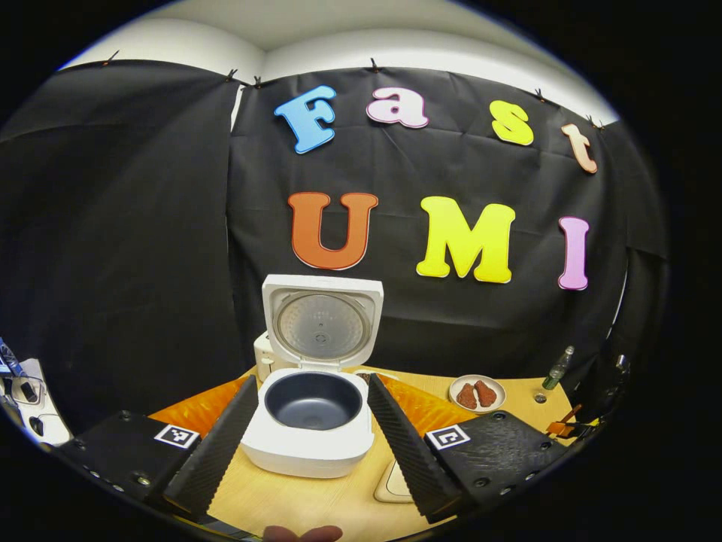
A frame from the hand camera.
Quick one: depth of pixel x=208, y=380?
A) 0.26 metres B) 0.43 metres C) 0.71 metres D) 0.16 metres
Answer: C) 0.71 metres
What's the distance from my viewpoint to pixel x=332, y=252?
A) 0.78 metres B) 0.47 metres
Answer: A) 0.78 metres
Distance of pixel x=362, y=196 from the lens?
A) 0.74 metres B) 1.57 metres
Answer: A) 0.74 metres
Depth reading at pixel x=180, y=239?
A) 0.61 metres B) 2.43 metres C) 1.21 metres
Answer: A) 0.61 metres
